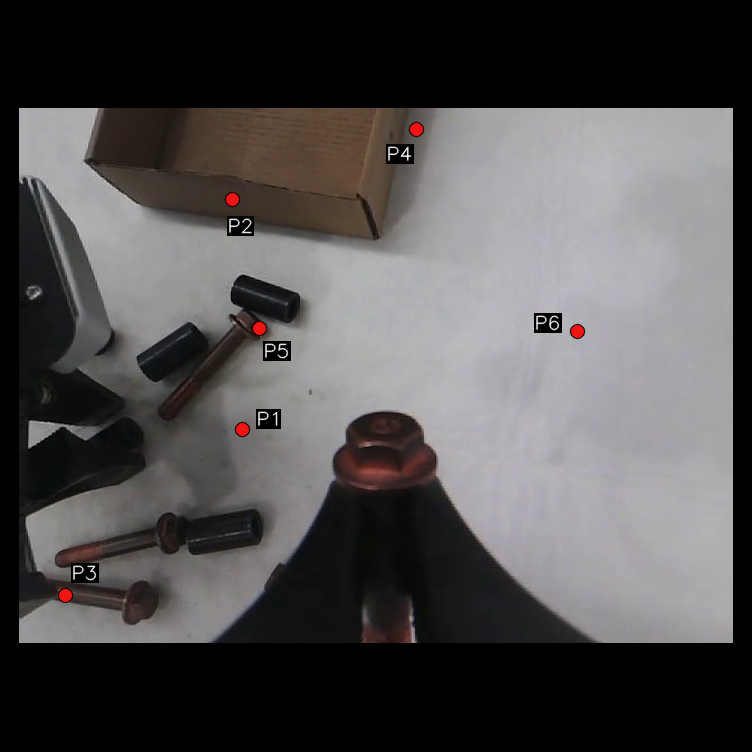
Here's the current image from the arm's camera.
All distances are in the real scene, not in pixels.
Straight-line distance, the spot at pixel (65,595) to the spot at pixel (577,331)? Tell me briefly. 11.4 inches or so.
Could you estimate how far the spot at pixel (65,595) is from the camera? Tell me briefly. About 10.9 inches.
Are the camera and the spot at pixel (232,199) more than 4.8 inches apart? yes
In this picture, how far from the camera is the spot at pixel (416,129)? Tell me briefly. 12.1 inches.
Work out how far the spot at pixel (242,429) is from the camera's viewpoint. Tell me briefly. Somewhere near 11.4 inches.
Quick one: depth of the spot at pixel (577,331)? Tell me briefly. It's 11.0 inches away.
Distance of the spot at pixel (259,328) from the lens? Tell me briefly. Looks like 11.5 inches.
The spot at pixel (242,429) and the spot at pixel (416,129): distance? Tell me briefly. Looks like 7.5 inches.
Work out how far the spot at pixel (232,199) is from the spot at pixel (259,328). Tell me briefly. Best guess: 2.7 inches.
